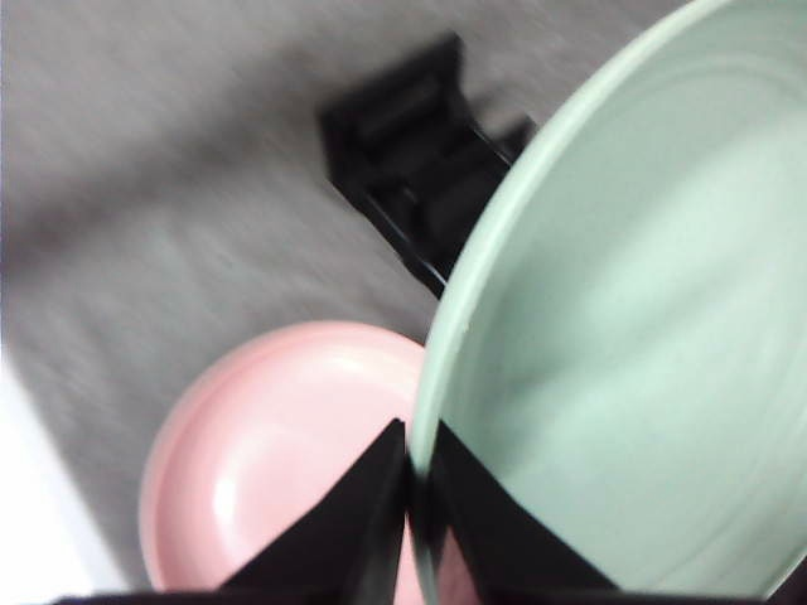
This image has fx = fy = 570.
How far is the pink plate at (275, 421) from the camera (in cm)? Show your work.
Real size: about 18.9 cm
Edges: (142, 542), (383, 330)
Size in pixels = sqrt((383 - 142)^2 + (542 - 330)^2) = 321 px
Distance from the camera = focal length * real size / size in pixels = 570 * 18.9 / 321 = 33.6 cm
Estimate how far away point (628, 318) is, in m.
0.160
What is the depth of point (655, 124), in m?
0.121
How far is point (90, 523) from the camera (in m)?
0.348
